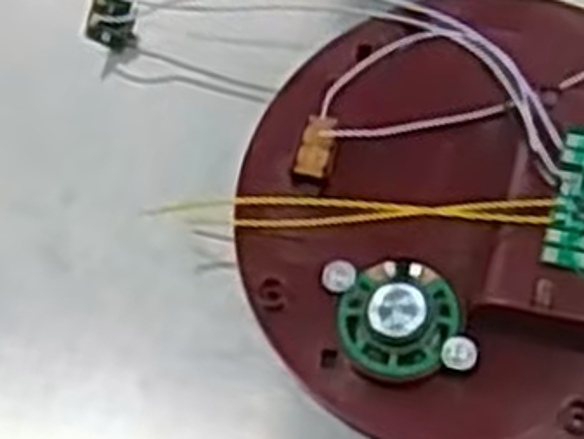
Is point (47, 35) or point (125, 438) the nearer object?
point (125, 438)

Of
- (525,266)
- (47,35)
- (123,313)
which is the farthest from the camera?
(47,35)

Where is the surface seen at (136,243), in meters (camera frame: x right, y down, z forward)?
(-0.039, 0.006, 0.344)

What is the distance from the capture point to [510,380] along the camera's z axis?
31.0cm

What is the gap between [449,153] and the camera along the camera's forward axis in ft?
1.096

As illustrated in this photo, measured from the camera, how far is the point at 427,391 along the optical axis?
31.3 centimetres

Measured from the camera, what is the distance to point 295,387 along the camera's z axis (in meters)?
0.319

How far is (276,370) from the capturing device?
32.3 centimetres

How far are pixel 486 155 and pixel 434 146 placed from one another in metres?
0.013

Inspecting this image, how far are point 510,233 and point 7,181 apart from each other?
13.1cm

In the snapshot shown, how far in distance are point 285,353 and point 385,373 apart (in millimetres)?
25

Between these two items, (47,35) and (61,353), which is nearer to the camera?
(61,353)

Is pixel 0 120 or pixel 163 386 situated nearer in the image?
pixel 163 386

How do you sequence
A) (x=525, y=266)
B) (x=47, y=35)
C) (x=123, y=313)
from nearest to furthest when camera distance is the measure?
(x=525, y=266) < (x=123, y=313) < (x=47, y=35)

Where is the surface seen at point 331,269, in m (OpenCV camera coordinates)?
(0.009, 0.012, 0.320)

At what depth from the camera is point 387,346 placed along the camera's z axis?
0.311m

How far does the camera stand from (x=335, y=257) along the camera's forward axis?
0.323m

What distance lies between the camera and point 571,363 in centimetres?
30.8

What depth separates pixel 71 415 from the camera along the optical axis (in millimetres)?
326

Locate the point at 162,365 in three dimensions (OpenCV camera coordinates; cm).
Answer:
(-3.1, 3.5, 33.0)

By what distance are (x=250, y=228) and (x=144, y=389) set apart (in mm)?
46

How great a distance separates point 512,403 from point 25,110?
15.0 cm
